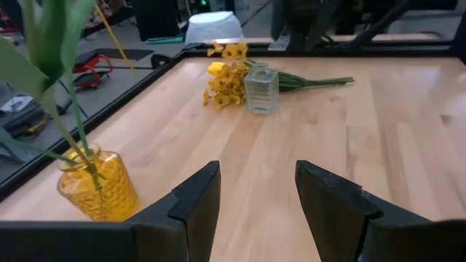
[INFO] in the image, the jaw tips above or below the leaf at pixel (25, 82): below
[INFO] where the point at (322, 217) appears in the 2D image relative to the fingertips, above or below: below
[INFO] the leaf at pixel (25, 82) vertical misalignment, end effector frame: up: 1.2 inches
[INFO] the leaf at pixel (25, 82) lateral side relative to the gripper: left
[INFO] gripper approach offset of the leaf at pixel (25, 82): 3.4 inches
